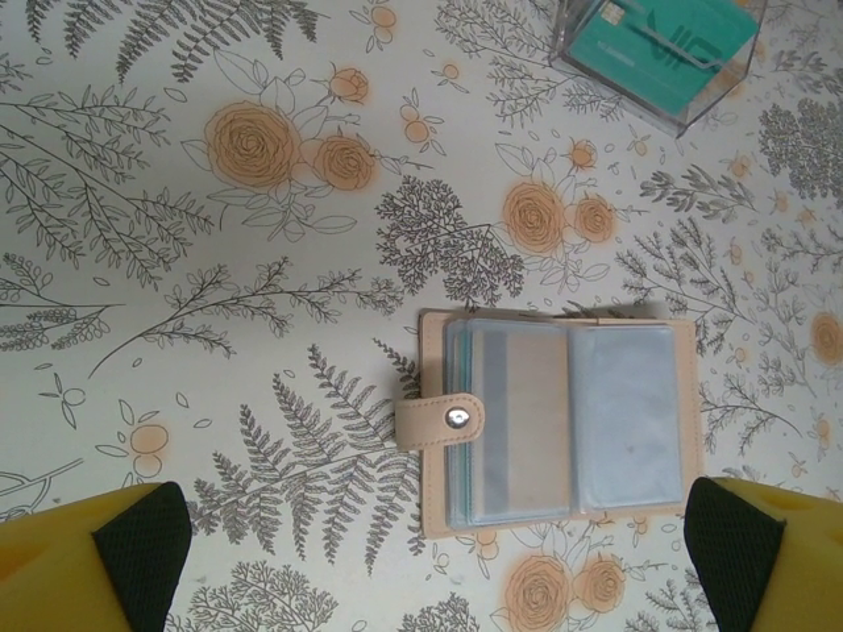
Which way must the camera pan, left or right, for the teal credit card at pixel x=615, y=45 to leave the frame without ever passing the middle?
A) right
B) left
B
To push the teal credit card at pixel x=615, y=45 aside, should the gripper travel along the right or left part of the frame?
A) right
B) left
A
